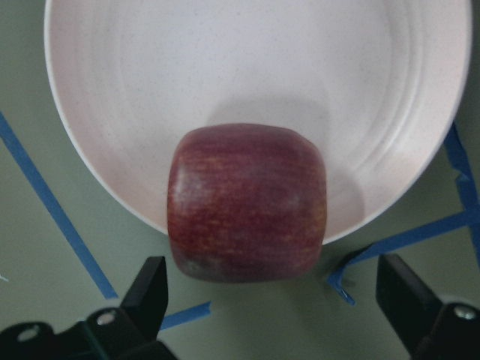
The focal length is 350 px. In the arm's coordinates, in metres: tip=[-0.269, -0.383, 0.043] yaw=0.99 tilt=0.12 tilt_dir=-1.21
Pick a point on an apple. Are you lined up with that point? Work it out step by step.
Apple: at (247, 199)
Going straight down, the gripper lands at: (271, 263)
Error right in the image ≈ -0.009 m
Error up in the image ≈ 0.037 m
Image right, in the arm's axes = (cos(yaw), sin(yaw)) = (cos(0.99), sin(0.99)) = (0.549, 0.836)
Image up, in the arm's axes = (-sin(yaw), cos(yaw)) = (-0.836, 0.549)
Move = error right × image right + error up × image up = -0.009 × (0.549, 0.836) + 0.037 × (-0.836, 0.549) = (-0.036, 0.013) m
Goal = tip + move = (-0.269, -0.383) + (-0.036, 0.013) = (-0.305, -0.370) m
Distance to move = √((-0.036)² + 0.013²) = 0.038 m
Lined up (within 0.02 m)? 0.038 ≥ 0.02, so no
